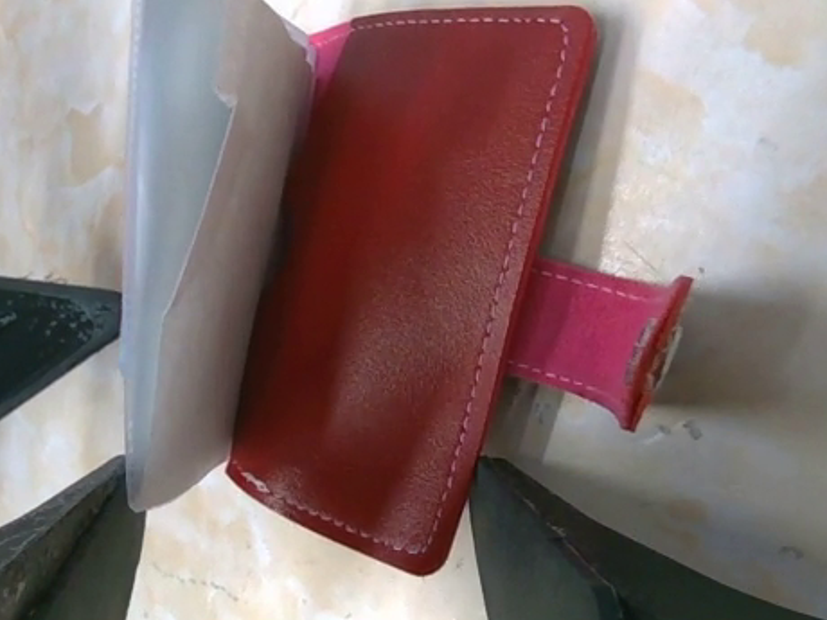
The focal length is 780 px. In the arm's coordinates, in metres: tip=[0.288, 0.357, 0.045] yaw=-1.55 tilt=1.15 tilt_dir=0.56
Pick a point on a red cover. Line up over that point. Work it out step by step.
Red cover: at (414, 272)
Where the gripper would land: (355, 467)
Gap right in the picture ≈ 0.014 m
Gap up in the picture ≈ 0.039 m
Picture right, in the arm's axes = (cos(yaw), sin(yaw)) = (cos(-1.55), sin(-1.55)) = (0.021, -1.000)
Picture up, in the arm's axes = (-sin(yaw), cos(yaw)) = (1.000, 0.021)
Move = gap right · picture right + gap up · picture up = 0.014 · (0.021, -1.000) + 0.039 · (1.000, 0.021) = (0.039, -0.013) m
New position = tip + move = (0.288, 0.357) + (0.039, -0.013) = (0.327, 0.344) m
Distance to move = √(0.039² + (-0.013)²) = 0.041 m
Lined up before moving (within 0.02 m)? 0.041 ≥ 0.02, so no
